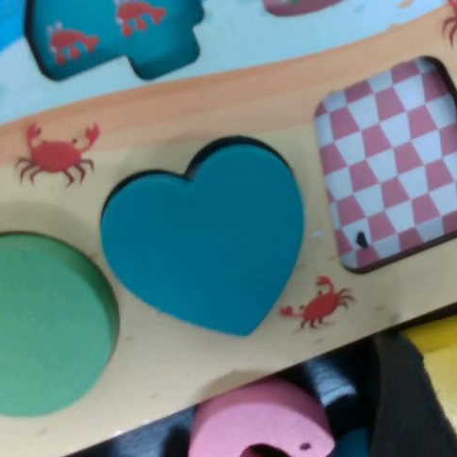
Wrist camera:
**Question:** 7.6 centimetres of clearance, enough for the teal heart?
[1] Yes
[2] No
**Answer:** [1] Yes

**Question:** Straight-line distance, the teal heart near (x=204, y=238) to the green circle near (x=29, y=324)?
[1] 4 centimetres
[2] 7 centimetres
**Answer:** [1] 4 centimetres

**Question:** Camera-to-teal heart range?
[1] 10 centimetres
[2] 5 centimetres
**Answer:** [1] 10 centimetres

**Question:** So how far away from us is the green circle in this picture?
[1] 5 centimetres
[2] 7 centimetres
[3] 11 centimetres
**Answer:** [3] 11 centimetres

